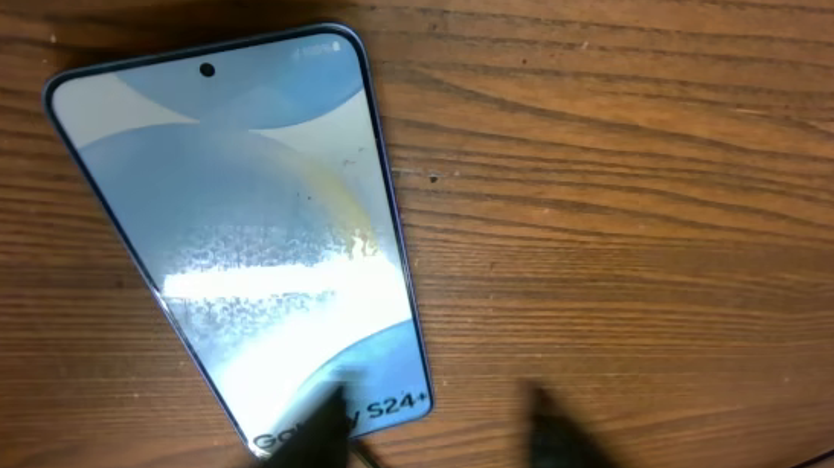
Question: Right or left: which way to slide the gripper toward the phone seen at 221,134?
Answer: Left.

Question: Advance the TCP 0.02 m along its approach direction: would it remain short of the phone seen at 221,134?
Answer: Yes.

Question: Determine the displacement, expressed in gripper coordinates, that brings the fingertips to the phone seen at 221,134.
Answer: 0.056 m left, 0.039 m up and 0.054 m forward.

